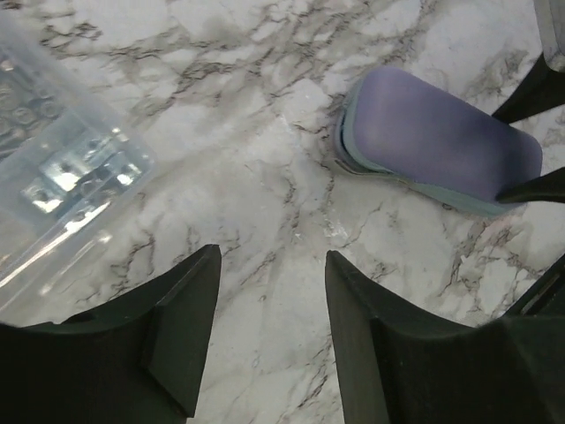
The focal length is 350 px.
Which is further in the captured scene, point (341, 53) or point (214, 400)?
point (341, 53)

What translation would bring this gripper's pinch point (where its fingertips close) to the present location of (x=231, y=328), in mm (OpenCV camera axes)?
(-30, 57, 85)

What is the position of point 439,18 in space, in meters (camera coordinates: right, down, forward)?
(0.143, -0.183, 0.317)

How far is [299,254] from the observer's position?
255 millimetres

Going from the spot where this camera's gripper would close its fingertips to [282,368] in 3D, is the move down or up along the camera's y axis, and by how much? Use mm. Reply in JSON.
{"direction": "down", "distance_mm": 90}

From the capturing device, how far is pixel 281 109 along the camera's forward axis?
0.255m

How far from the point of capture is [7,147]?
0.617 feet

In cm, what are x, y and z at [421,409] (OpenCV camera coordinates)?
(2.1, 2.9, 5.2)

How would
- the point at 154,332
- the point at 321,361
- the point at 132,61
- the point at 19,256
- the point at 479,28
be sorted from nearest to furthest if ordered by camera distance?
the point at 154,332
the point at 19,256
the point at 132,61
the point at 321,361
the point at 479,28

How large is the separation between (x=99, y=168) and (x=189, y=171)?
53mm

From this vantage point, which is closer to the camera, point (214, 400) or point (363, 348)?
point (363, 348)

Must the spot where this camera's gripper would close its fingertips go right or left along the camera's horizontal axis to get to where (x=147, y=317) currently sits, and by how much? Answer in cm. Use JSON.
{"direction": "left", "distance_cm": 2.4}

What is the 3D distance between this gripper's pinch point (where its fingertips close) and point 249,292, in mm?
99

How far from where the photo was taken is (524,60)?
35.9cm

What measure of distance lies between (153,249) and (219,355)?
3.27 inches

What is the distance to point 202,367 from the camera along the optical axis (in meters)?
0.117

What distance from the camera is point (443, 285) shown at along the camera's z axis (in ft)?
0.997

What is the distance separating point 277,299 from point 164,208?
100 millimetres

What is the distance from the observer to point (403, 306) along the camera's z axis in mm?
86

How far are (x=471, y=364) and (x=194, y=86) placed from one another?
0.235 metres

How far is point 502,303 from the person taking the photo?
0.330m

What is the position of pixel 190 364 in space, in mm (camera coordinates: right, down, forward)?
(-28, 44, 102)

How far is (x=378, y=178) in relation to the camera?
28.3 centimetres

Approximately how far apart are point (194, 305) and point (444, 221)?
10.43 inches

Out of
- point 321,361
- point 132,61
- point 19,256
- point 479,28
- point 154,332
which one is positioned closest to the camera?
point 154,332

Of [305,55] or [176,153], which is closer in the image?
[176,153]

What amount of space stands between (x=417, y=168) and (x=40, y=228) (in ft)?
0.787
